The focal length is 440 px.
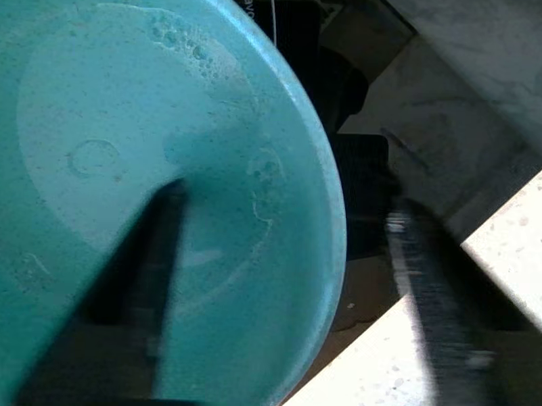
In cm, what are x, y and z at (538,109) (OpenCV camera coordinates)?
(7.5, -2.6, 12.9)

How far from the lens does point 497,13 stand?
12.1 cm

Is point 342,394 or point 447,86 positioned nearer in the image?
point 447,86

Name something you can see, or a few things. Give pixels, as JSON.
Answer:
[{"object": "bowl", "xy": [18, 171]}]

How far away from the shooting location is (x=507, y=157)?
13.1 centimetres

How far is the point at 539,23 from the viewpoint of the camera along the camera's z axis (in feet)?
0.40

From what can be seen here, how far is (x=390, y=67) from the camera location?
0.413ft

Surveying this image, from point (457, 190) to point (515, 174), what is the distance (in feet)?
0.06

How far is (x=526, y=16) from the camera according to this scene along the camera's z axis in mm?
121

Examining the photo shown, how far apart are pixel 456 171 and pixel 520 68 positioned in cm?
3.2

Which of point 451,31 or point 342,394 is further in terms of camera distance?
point 342,394

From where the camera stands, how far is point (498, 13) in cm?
12.1

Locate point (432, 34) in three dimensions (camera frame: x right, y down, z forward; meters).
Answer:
(0.043, -0.045, 0.123)

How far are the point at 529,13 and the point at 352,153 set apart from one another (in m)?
0.06

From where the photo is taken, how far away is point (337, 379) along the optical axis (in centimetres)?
16.0

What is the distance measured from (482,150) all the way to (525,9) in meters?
0.04

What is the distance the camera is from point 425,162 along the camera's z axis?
0.423ft
